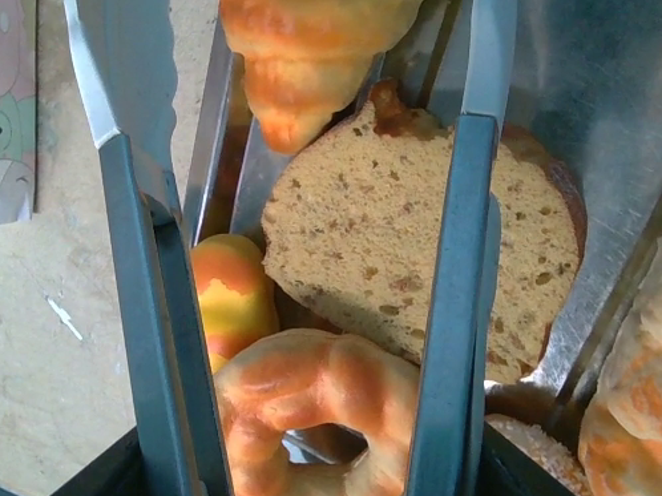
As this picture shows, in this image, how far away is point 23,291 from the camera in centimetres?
30.6

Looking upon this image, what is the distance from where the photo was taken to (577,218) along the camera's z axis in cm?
16.7

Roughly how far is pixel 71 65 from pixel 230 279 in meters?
0.145

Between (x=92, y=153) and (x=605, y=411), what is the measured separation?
0.250m

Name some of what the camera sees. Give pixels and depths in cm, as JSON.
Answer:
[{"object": "ridged croissant", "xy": [318, 29], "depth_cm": 16.1}, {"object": "grey metal tray", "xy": [602, 83], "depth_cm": 17.2}]

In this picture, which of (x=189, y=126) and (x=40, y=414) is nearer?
(x=189, y=126)

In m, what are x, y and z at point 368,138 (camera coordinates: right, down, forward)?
(0.013, -0.037, 0.179)

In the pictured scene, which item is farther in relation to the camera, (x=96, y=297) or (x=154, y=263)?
(x=96, y=297)

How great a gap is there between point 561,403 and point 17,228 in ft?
0.973

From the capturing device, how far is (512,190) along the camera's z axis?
6.51 inches

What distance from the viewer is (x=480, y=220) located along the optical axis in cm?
8.7

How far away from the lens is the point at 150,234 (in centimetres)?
8.8

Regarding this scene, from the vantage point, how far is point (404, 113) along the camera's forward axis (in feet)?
0.599

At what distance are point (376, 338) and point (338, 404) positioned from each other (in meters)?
0.028

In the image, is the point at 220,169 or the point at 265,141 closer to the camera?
the point at 265,141

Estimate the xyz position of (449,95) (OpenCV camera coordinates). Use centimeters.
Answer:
(4.2, -5.4, 18.9)

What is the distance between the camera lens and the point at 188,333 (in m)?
0.089

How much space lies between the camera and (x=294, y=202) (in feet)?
0.642
